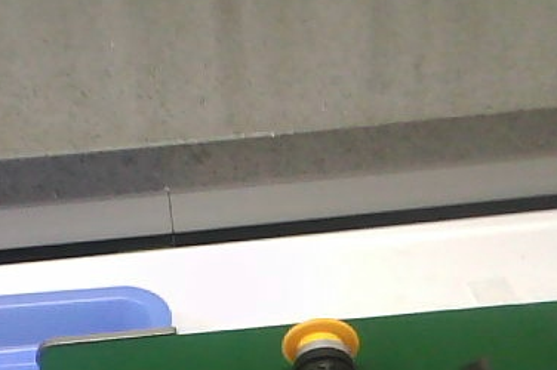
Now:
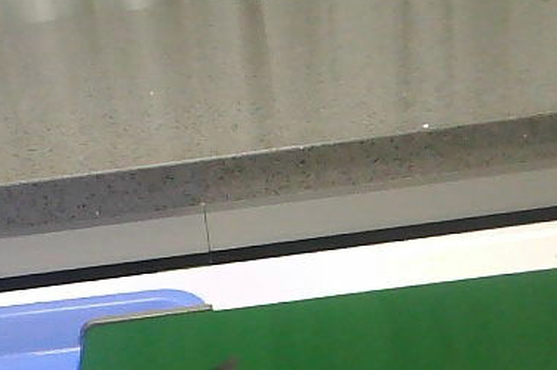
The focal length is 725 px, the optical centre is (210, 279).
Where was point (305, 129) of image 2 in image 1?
[277, 110]
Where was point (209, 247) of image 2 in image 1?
[172, 229]
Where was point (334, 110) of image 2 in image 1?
[307, 85]
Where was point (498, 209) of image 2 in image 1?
[469, 200]
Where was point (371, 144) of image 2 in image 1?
[345, 133]
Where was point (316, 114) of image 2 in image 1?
[288, 90]
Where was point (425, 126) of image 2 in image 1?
[402, 116]
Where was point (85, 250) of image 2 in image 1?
[41, 229]
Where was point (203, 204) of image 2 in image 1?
[167, 189]
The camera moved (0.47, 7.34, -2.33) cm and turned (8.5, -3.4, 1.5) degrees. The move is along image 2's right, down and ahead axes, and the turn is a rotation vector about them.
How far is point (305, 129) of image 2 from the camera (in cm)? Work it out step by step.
Match in image 1: (277, 110)
Lens distortion: small
Without the rotation = (277, 110) rotated by (-8.5, 3.4, -1.5) degrees = (316, 217)
Disparity in y = 217 - 129 = 88 px
Pixels from centre = 217 - 279 = -62 px
Depth = (focal length * move down - pixels from centre * move ahead) / disparity = (725 * 7.34 - (-62) * (-2.33)) / 88 = (5321.5 - 144.46) / 88 = 5177.04 / 88 = 58.8 cm
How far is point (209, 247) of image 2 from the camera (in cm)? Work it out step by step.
Match in image 1: (172, 229)
Lens distortion: small
Without the rotation = (172, 229) rotated by (-8.5, 3.4, -1.5) degrees = (215, 337)
Disparity in y = 337 - 247 = 90 px
Pixels from centre = 337 - 279 = 58 px
Depth = (focal length * move down - pixels from centre * move ahead) / disparity = (725 * 7.34 - 58 * (-2.33)) / 90 = (5321.5 - (-135.14)) / 90 = 5456.64 / 90 = 60.6 cm
